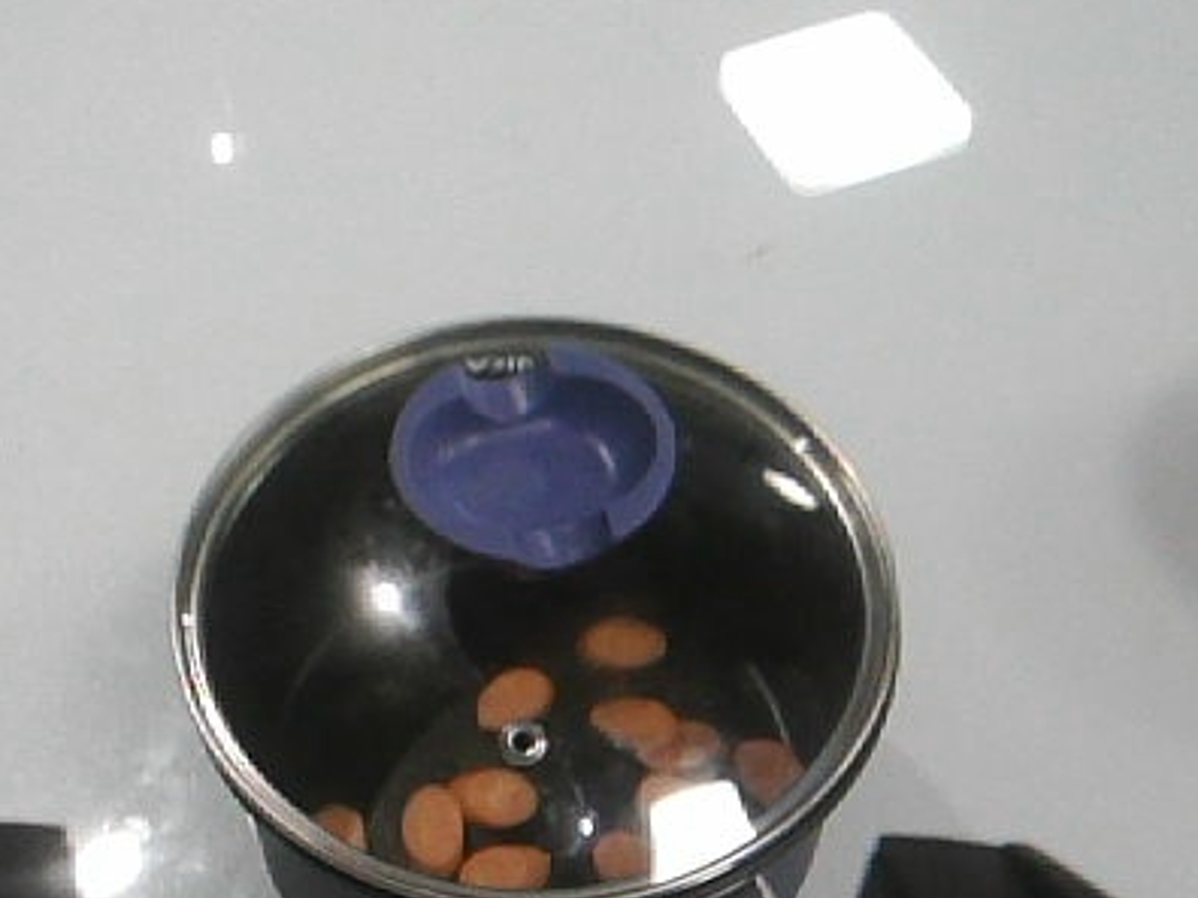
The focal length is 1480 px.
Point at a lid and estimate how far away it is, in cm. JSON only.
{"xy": [612, 709], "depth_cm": 42.3}
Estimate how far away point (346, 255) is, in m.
0.559
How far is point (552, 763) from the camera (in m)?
0.414
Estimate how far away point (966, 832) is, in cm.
41.1
